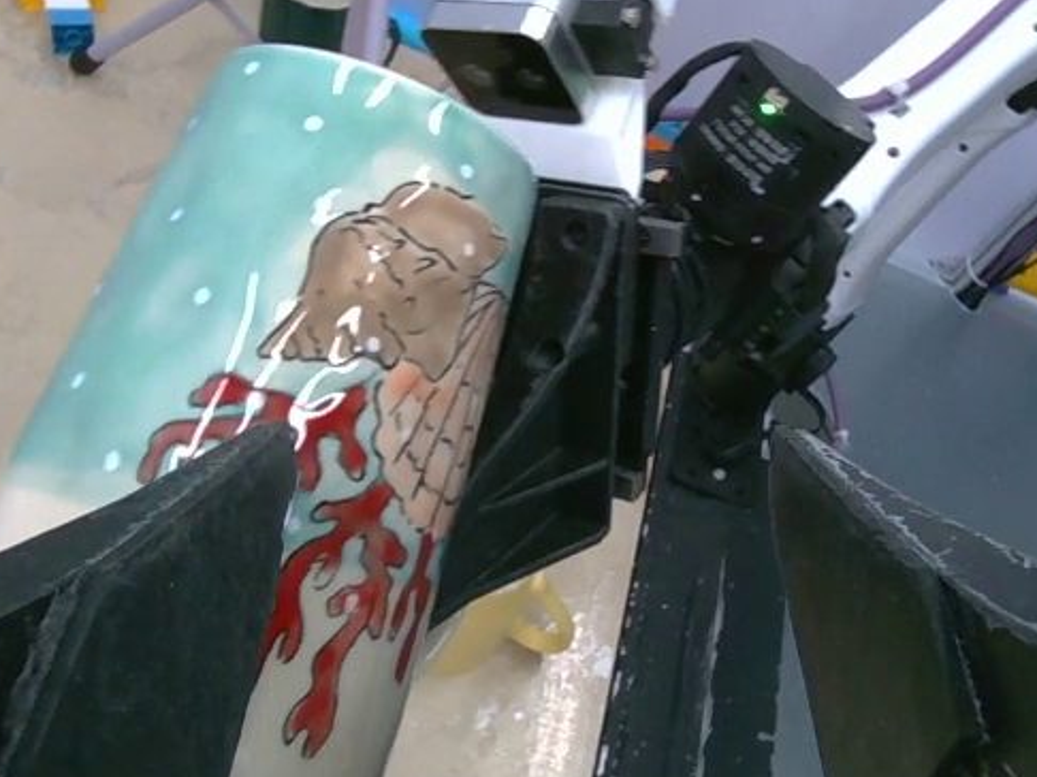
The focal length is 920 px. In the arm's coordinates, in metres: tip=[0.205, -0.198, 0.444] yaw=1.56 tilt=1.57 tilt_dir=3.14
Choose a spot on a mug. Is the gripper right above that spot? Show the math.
Mug: pixel (280, 289)
Spot straight below the gripper: (464, 561)
Offset right in the picture ≈ -0.044 m
Offset up in the picture ≈ 0.028 m
Picture right, in the arm's axes = (cos(yaw), sin(yaw)) = (cos(1.56), sin(1.56)) = (0.011, 1.000)
Picture up, in the arm's axes = (-sin(yaw), cos(yaw)) = (-1.000, 0.011)
Move = offset right × picture right + offset up × picture up = -0.044 × (0.011, 1.000) + 0.028 × (-1.000, 0.011) = (-0.028, -0.044) m
New position = tip + move = (0.205, -0.198) + (-0.028, -0.044) = (0.177, -0.242) m
Length of the move = √((-0.028)² + (-0.044)²) = 0.052 m
Lined up (within 0.02 m)? 0.052 ≥ 0.02, so no
